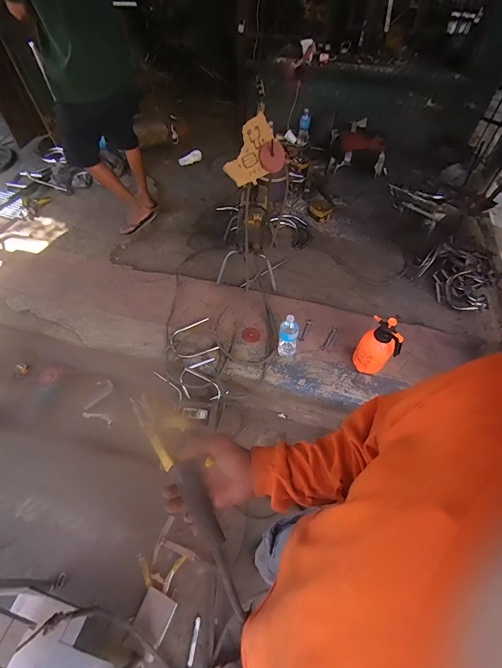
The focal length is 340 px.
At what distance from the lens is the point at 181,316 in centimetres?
163.4

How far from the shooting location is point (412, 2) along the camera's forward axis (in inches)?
79.84

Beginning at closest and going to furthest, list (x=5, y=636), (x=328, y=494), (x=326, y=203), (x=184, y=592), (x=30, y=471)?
(x=328, y=494), (x=5, y=636), (x=184, y=592), (x=30, y=471), (x=326, y=203)

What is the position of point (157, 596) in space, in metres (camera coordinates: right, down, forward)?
(-0.297, 0.832, 1.072)

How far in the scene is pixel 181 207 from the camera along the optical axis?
220.7 cm

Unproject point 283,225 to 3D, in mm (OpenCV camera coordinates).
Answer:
(191, -642, 2007)

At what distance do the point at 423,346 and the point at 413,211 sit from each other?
75.8 centimetres

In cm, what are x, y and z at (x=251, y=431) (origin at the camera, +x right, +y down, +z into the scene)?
(0.3, 43.4, 151.2)

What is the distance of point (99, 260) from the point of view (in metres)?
1.878

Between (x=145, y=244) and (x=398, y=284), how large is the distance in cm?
144.2

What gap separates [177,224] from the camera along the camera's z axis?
2027mm

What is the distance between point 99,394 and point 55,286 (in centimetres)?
66.8

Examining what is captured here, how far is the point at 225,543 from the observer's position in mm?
1182

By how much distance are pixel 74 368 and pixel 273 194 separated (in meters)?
1.577

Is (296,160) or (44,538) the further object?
(296,160)

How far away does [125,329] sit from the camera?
160.4 cm

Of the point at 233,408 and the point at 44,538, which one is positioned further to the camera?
the point at 233,408

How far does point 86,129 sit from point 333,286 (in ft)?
4.715

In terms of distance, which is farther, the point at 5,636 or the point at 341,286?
the point at 341,286

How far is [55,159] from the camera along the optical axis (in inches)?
90.14

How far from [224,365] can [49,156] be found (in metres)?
2.002

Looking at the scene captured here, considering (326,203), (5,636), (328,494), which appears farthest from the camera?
(326,203)

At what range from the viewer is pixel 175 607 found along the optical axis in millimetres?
1069
